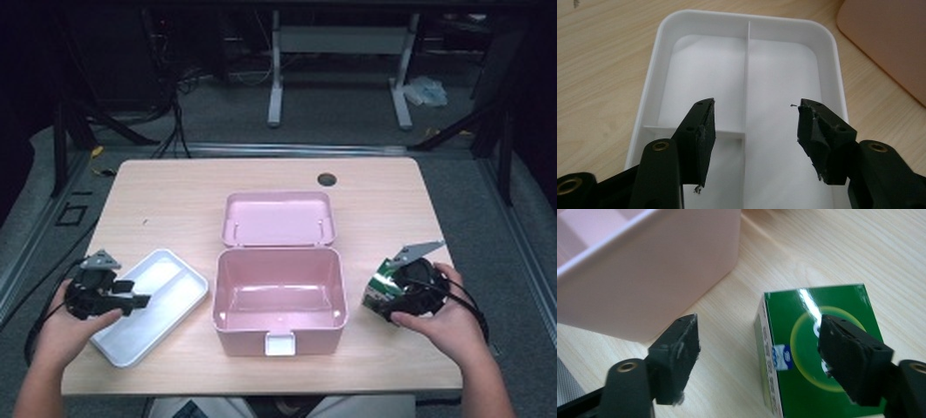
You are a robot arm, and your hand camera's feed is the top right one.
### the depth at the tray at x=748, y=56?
~7.0 in

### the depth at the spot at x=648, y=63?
~7.2 in

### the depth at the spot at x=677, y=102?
~6.7 in

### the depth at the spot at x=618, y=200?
~2.4 in

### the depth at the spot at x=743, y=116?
~6.7 in

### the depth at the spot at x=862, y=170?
~2.6 in

